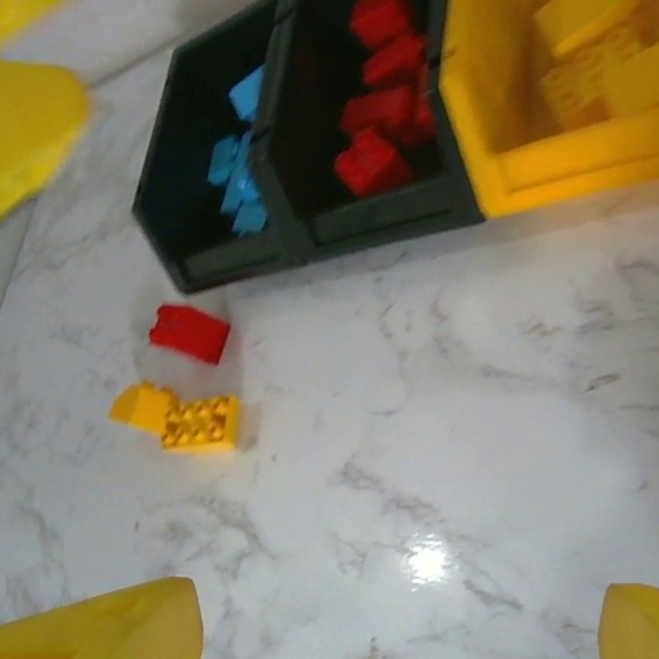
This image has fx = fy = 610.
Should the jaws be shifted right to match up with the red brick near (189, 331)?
nope
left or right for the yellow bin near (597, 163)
right
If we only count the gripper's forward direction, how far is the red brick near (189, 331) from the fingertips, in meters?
0.318 meters
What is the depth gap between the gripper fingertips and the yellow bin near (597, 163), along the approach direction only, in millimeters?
214 millimeters
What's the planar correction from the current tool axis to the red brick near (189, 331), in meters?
0.144 meters left; 0.072 meters down
